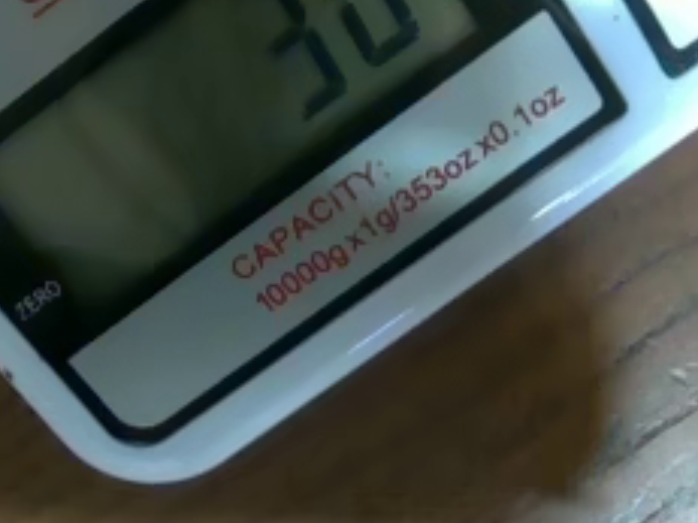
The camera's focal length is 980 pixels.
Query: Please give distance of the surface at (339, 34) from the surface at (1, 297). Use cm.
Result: 4.6 cm
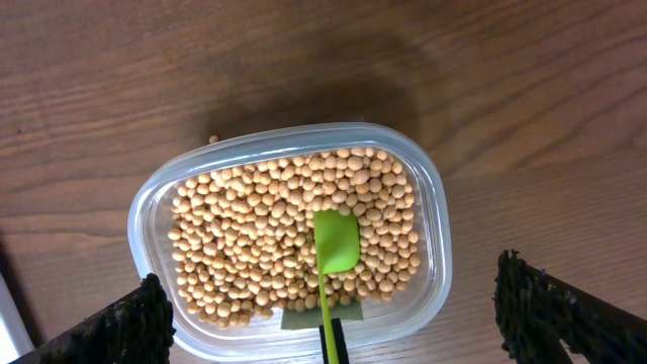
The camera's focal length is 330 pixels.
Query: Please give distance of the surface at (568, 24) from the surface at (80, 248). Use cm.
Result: 37.2 cm
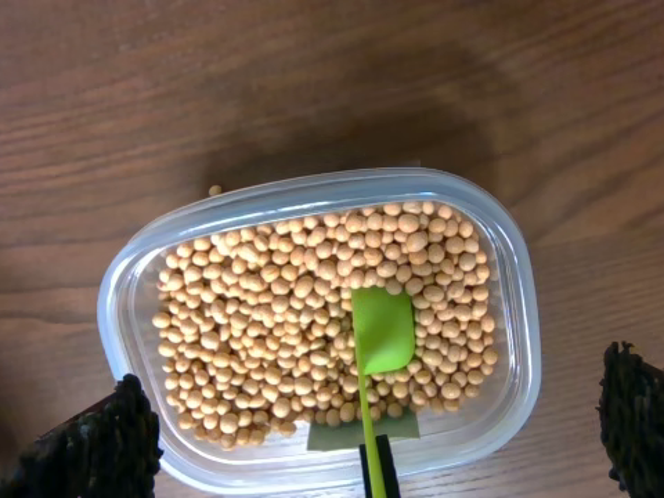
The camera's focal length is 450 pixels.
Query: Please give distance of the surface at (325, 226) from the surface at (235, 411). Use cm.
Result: 9.0 cm
